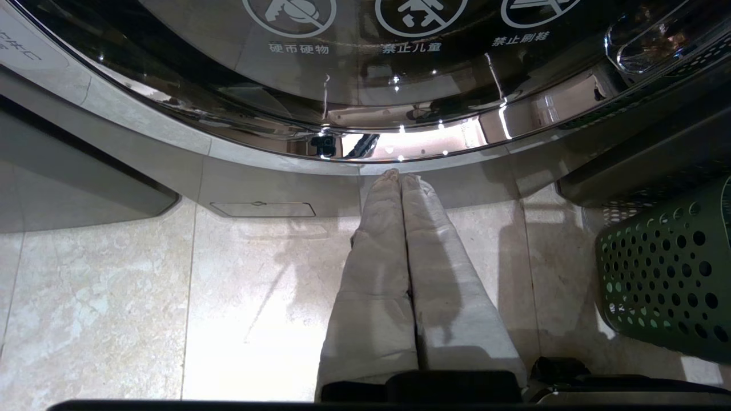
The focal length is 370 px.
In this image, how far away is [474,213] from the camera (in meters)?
0.763

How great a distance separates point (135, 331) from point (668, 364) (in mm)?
1007

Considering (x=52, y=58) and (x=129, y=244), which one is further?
(x=129, y=244)

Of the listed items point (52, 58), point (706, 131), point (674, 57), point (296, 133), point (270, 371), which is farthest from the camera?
point (270, 371)

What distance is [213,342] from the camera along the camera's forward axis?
2.302 feet

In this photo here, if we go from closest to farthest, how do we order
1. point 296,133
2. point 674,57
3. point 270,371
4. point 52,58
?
point 52,58 → point 674,57 → point 296,133 → point 270,371

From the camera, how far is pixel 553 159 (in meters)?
0.492

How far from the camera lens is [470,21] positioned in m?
0.243

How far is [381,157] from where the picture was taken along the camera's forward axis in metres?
0.402

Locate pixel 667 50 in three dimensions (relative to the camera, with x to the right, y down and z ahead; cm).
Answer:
(22.3, -11.5, 27.7)

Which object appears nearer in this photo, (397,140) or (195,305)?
(397,140)

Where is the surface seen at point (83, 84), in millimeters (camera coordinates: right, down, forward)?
(-196, -85, 260)

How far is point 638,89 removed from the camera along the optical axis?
0.316m

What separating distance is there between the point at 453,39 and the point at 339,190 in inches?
12.11

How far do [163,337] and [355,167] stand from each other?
1.798 ft

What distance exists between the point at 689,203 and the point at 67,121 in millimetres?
727

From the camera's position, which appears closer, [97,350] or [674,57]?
[674,57]

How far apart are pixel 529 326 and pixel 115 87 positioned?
2.407ft

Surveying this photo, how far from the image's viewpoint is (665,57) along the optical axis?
0.924ft

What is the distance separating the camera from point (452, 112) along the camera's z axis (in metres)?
0.370

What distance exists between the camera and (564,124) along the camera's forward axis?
0.358 metres

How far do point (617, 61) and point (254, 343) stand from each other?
2.245ft

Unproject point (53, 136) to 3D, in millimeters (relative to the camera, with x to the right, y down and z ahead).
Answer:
(-374, -84, 449)
